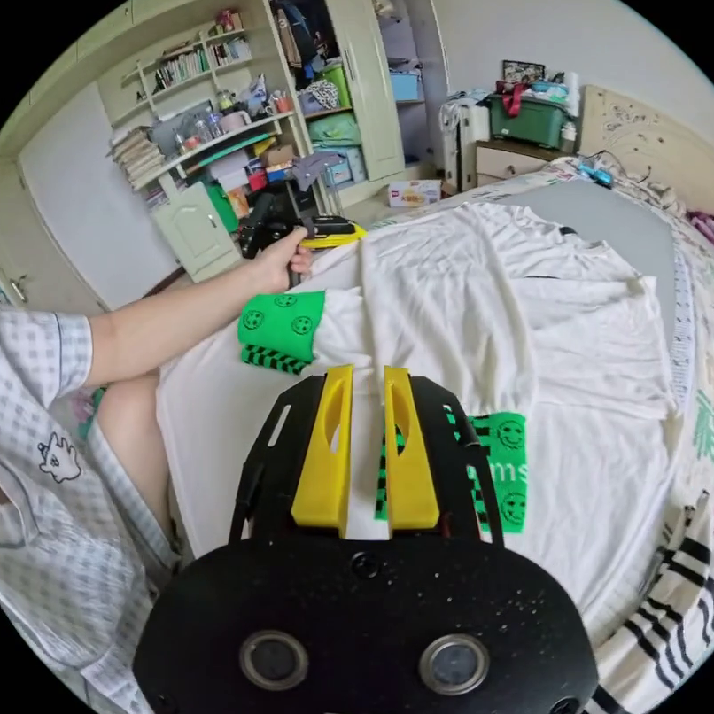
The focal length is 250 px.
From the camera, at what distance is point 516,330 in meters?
0.213

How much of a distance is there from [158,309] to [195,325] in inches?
2.20

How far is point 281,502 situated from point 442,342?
198mm

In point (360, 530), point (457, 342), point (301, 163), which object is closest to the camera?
point (360, 530)

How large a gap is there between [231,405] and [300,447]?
19.9 centimetres

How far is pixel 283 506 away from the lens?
0.059 m

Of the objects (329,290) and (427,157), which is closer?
(329,290)

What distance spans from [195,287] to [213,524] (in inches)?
11.05

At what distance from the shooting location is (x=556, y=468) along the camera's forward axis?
13.5cm

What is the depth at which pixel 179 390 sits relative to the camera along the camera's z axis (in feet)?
0.916

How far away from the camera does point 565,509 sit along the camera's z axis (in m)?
0.115

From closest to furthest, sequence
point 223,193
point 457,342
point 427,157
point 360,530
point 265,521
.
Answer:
point 265,521 < point 360,530 < point 457,342 < point 223,193 < point 427,157

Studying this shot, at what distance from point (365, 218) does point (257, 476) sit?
5.913ft

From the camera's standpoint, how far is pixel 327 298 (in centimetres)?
26.9

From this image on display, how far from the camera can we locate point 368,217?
5.160 ft

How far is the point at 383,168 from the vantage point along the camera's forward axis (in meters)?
1.730

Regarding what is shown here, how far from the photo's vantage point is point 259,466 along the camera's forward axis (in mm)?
71

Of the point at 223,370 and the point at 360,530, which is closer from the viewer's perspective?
the point at 360,530

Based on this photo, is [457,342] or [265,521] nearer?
[265,521]

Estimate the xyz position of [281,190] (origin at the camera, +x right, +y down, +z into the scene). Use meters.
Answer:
(-0.577, -1.247, 1.604)

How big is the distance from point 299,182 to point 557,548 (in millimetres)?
1556

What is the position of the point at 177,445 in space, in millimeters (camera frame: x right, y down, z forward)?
(-208, 97, 234)

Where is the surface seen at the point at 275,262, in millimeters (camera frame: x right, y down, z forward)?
(-112, -130, 323)
